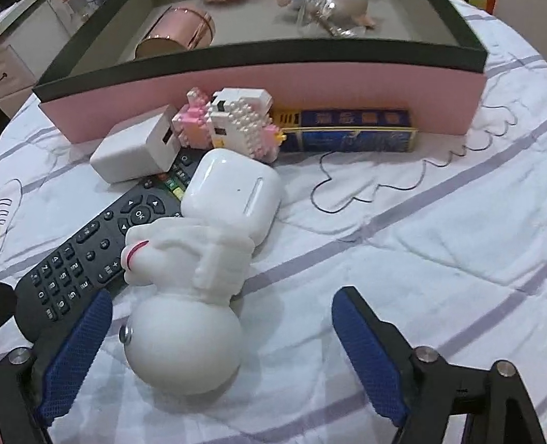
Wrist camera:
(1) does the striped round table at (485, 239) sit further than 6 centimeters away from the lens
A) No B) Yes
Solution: B
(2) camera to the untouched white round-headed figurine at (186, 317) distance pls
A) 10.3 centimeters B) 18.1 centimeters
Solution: A
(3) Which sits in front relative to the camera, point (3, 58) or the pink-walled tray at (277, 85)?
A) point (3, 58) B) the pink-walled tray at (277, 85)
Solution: B
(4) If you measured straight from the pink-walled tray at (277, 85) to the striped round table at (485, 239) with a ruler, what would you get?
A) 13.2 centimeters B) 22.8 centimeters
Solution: A
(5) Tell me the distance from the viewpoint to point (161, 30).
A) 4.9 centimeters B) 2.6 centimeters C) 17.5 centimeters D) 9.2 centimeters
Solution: C
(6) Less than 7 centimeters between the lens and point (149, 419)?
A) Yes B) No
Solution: B
